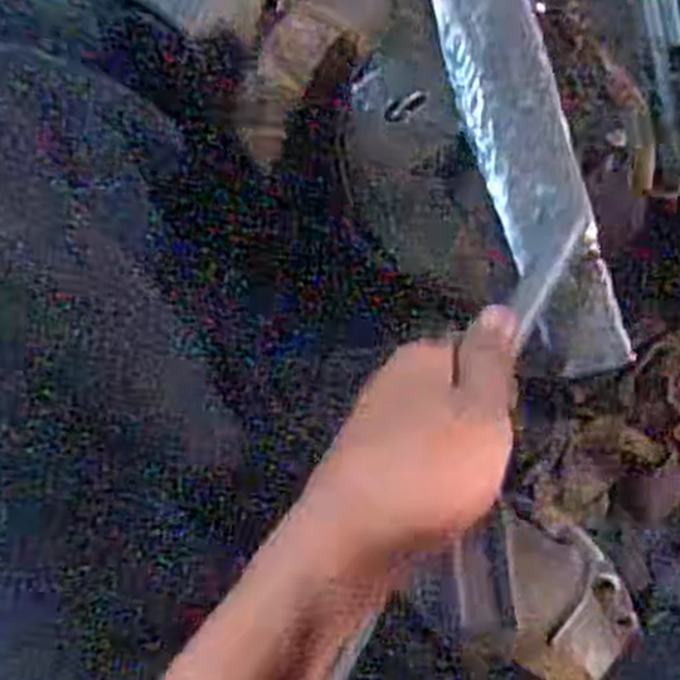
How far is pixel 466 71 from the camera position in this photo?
1.426 ft

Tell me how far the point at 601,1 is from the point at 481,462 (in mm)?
536

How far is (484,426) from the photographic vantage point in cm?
34.8

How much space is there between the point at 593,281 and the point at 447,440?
128 millimetres

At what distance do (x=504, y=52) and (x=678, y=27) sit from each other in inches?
15.02

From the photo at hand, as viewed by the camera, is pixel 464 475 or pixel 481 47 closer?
pixel 464 475

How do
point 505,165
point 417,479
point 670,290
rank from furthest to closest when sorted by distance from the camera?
point 670,290
point 505,165
point 417,479

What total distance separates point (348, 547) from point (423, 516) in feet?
0.10

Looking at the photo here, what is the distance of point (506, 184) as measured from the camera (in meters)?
0.43

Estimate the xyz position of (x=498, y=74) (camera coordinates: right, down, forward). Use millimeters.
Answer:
(72, -120, 432)

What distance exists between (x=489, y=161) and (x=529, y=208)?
1.11 inches

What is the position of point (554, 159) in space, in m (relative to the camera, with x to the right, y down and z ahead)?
(0.098, -0.082, 0.430)

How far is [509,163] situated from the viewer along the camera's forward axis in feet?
1.41

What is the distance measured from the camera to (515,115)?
16.99 inches

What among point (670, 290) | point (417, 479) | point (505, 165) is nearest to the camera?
point (417, 479)

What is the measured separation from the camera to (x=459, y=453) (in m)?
0.34

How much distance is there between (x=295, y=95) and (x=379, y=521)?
354 millimetres

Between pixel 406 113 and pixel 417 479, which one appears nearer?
pixel 417 479

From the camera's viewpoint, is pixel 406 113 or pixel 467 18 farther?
pixel 406 113

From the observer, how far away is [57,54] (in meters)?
0.56

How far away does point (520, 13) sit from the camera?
43.2 centimetres

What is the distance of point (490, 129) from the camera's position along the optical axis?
433mm

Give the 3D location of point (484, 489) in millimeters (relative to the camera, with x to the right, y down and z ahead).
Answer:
(52, 54, 341)
